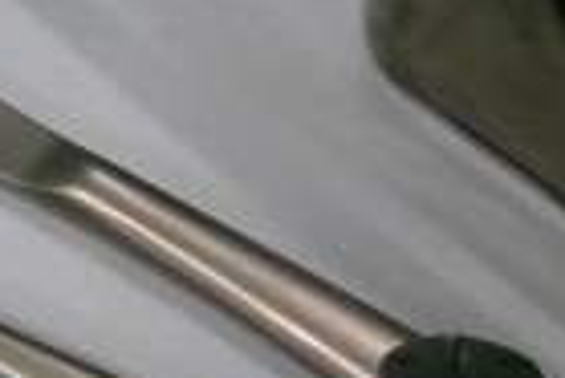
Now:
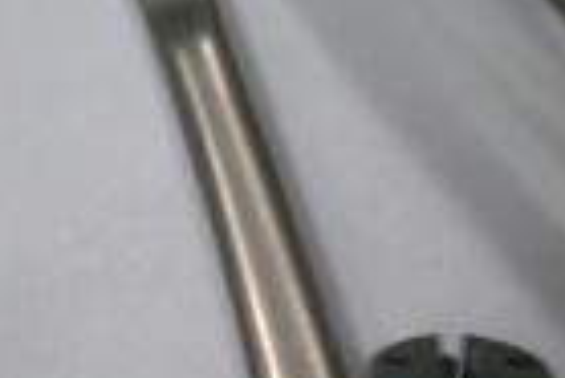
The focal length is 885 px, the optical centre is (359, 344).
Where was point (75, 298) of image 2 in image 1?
out of view
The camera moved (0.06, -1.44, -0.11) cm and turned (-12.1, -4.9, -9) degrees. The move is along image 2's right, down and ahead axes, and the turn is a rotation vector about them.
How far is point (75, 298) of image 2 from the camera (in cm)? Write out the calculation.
Match in image 1: out of view, so can't triangulate
Depth by eye ~ 12.4 cm
